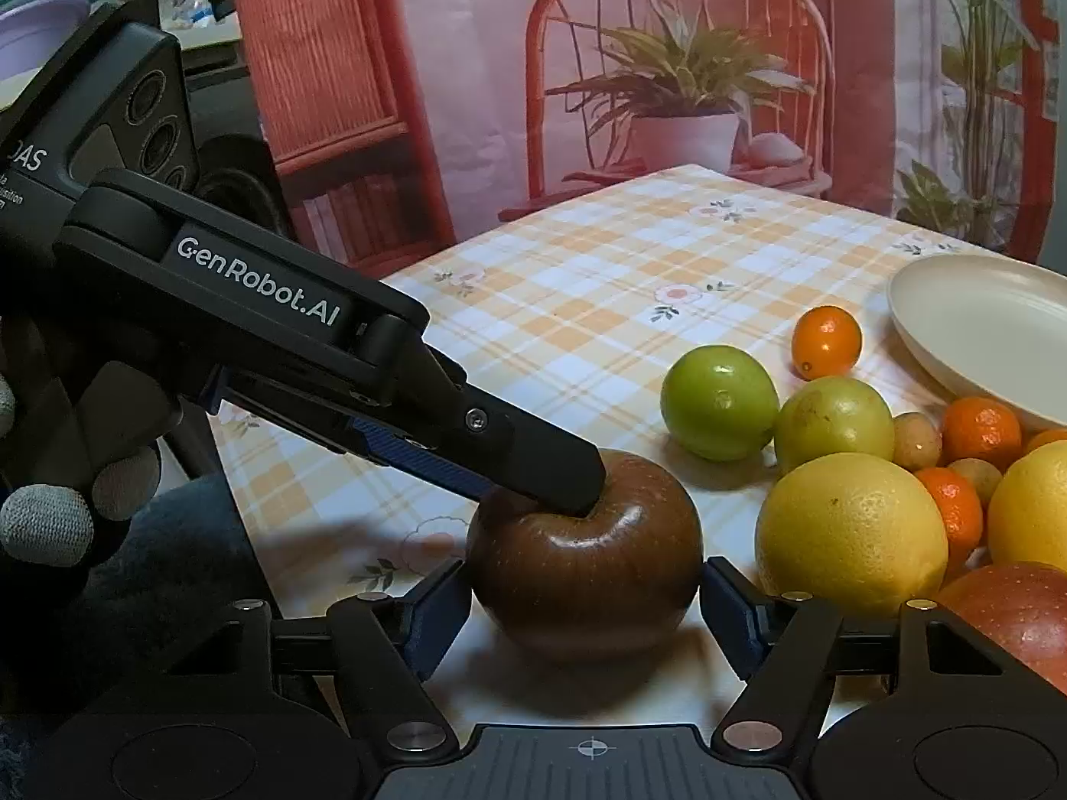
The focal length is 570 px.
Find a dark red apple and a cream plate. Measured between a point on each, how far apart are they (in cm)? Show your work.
Dark red apple: at (586, 559), depth ≈ 11.7 cm
Cream plate: at (1033, 352), depth ≈ 25.1 cm
Gap in the image plane ≈ 26.8 cm
Depth gap = 25.1 − 11.7 = 13.4 cm
Distance = √(gap in the image plane² + depth gap²) = √(26.8² + 13.4²) = 30.0 cm
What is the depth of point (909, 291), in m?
0.291
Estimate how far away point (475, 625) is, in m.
0.185
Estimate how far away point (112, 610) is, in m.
0.171
